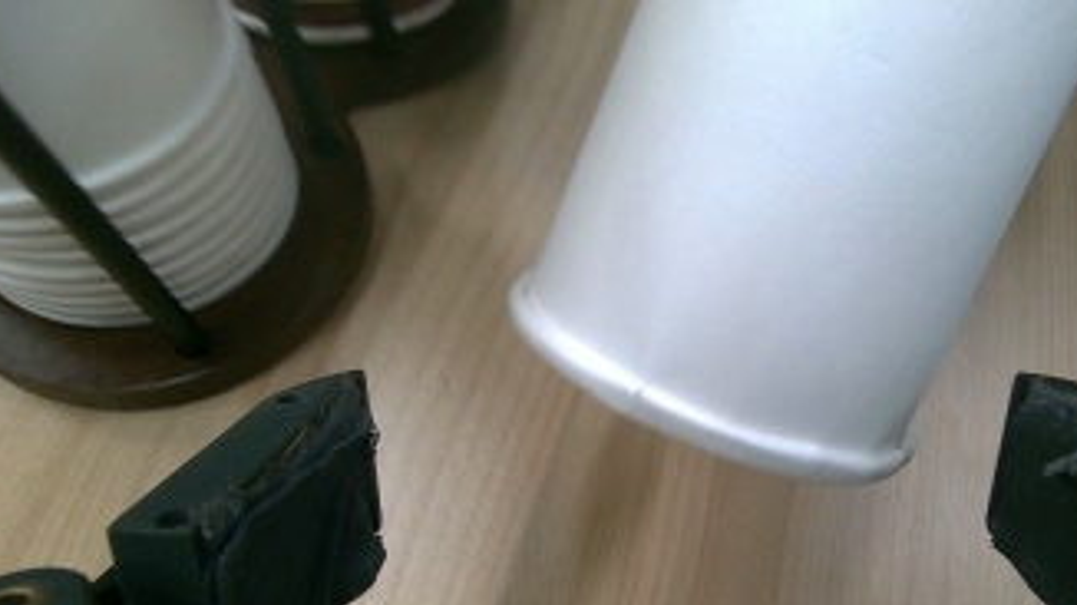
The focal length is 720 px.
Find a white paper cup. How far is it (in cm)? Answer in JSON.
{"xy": [824, 130], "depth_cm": 8.1}
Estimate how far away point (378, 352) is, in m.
0.182
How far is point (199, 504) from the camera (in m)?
0.064
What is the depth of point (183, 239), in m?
0.149
